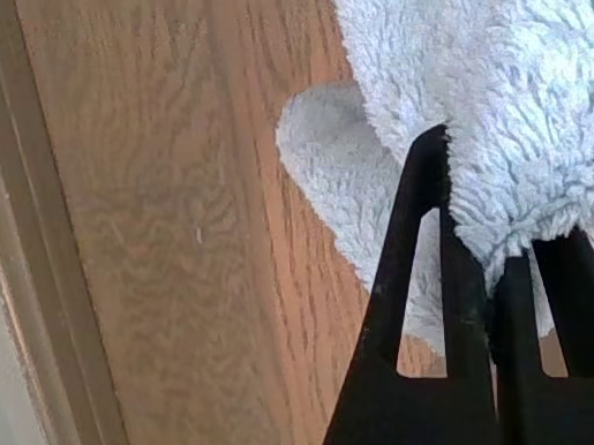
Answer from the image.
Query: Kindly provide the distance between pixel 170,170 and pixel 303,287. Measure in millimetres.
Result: 123 mm
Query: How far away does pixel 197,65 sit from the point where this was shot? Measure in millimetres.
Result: 473 mm
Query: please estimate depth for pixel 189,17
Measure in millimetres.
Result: 460 mm
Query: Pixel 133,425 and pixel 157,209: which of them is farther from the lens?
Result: Pixel 133,425
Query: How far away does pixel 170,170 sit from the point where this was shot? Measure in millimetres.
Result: 508 mm
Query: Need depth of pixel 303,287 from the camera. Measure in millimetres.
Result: 538 mm
